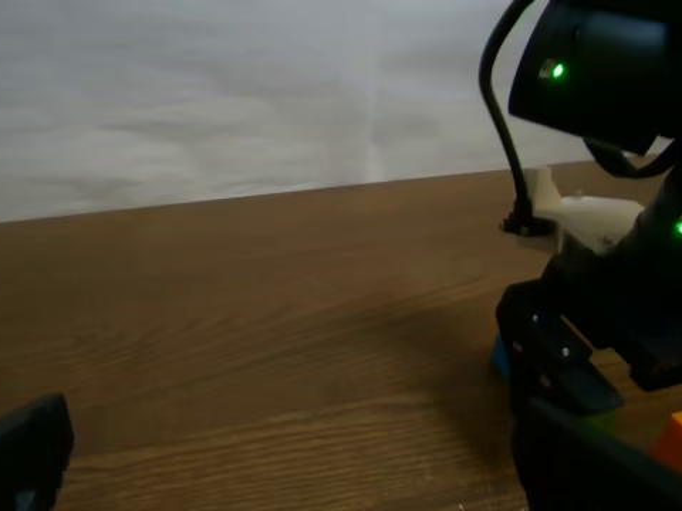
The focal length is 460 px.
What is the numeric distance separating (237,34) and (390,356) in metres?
0.413

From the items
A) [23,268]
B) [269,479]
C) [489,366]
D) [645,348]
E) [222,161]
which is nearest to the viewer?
[645,348]

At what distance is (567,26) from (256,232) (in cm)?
41.0

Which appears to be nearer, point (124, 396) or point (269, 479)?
point (269, 479)

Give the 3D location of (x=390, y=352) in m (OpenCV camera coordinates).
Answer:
(0.038, 0.077, 0.373)

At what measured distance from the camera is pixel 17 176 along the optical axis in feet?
1.743

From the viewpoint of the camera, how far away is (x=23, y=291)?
420mm

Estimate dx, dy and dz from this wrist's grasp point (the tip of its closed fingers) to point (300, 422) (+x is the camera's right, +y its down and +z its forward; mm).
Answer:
(-16, 76, 212)

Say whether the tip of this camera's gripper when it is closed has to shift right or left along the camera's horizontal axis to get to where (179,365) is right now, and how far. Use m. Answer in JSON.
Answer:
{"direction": "left", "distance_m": 0.114}

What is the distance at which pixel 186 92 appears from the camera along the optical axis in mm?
549

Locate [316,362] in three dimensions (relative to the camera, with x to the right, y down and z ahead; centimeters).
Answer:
(-2.0, 8.3, 35.8)

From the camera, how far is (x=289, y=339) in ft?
1.248

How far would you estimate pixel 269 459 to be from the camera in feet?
0.923

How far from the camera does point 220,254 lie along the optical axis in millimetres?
499

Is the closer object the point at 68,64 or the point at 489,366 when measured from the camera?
the point at 489,366

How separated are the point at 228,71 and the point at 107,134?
16.9 cm

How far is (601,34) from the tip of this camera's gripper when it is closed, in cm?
18.1

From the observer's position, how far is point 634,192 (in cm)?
67.9

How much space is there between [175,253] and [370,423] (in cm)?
29.7

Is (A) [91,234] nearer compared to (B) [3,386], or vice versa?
(B) [3,386]

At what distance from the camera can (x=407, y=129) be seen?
66.9 centimetres

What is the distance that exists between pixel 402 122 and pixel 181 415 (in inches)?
19.75

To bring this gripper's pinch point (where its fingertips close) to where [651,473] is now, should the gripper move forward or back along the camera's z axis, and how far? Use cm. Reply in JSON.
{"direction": "back", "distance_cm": 2.4}

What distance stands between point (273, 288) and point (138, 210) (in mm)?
270

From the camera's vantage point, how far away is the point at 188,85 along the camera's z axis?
54.5 centimetres

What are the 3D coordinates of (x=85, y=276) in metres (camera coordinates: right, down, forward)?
(-0.264, 0.021, 0.450)

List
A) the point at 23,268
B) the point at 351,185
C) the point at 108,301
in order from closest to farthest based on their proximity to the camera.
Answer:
the point at 108,301 < the point at 23,268 < the point at 351,185
